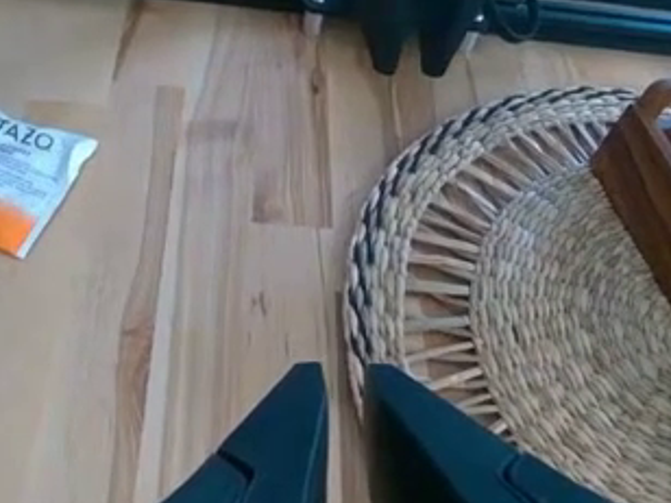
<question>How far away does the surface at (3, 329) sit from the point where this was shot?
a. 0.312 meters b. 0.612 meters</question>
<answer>a</answer>
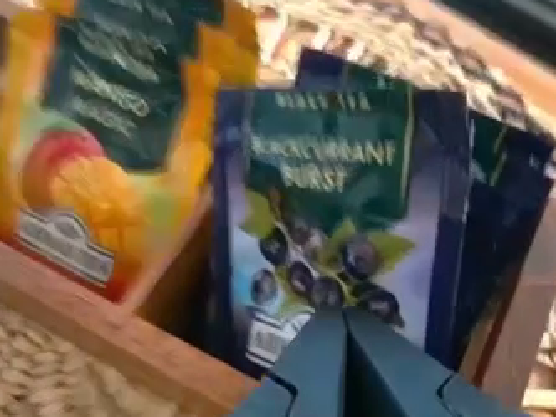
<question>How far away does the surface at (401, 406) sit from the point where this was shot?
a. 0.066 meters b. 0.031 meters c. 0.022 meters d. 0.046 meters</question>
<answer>a</answer>
